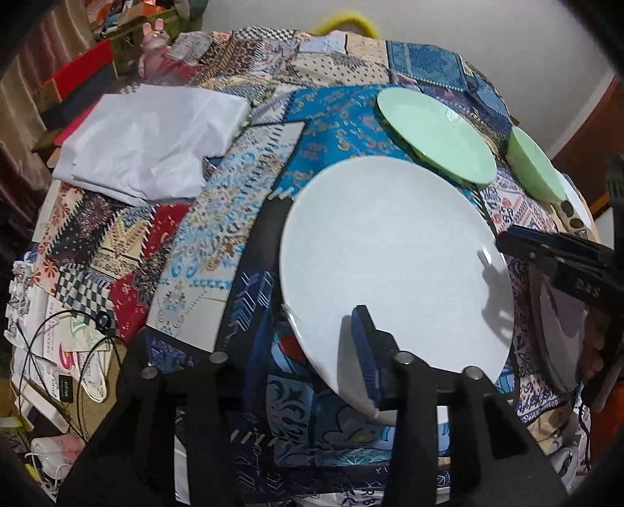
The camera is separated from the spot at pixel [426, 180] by 180 millimetres.
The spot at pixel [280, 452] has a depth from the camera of 131 millimetres.
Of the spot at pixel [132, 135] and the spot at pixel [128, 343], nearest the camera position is the spot at pixel [128, 343].
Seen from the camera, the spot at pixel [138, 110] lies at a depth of 342 millimetres.
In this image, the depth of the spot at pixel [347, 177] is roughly 160 millimetres.
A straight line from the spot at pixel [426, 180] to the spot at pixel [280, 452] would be 247 millimetres long.
